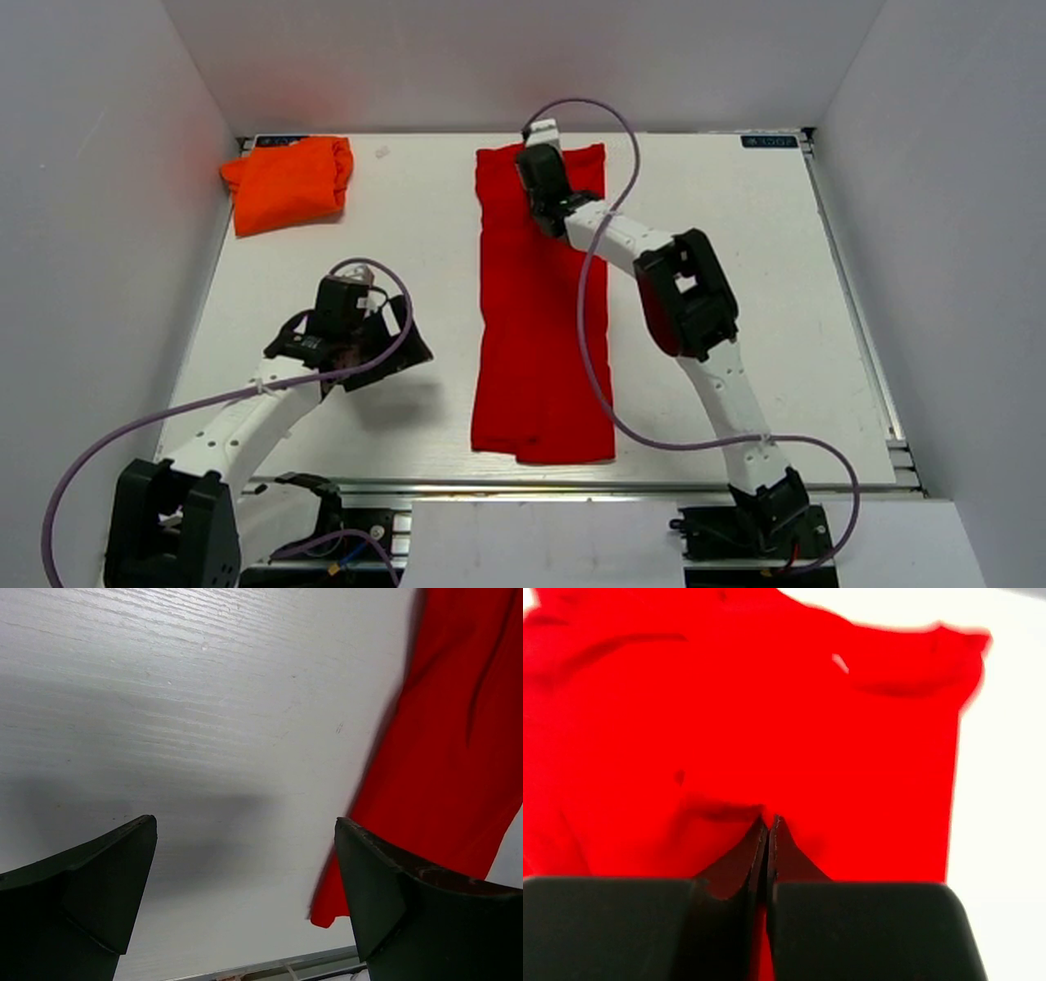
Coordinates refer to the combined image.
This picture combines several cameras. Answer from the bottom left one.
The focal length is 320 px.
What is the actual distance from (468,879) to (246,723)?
0.135 m

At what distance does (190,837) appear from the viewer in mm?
198

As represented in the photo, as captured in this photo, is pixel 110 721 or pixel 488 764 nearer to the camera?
pixel 110 721

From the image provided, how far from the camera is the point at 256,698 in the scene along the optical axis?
7.12 inches

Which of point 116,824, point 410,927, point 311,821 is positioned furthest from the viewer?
point 311,821

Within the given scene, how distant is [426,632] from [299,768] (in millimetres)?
115

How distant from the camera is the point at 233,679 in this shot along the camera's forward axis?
0.172 m

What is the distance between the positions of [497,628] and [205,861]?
9.81 inches

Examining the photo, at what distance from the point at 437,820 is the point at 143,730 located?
248mm

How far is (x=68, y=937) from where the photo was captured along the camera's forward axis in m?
0.083

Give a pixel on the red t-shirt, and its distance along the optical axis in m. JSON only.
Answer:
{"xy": [441, 753], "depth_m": 0.241}

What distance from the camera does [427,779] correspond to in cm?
24.7

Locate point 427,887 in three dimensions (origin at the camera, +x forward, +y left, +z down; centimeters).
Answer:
(6.9, -3.8, 2.2)

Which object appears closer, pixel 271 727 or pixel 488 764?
pixel 271 727

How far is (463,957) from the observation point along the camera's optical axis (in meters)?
0.060

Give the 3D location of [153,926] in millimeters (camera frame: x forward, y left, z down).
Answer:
(213, 68, 93)

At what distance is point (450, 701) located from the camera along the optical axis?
22.0 centimetres

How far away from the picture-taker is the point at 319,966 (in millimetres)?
303
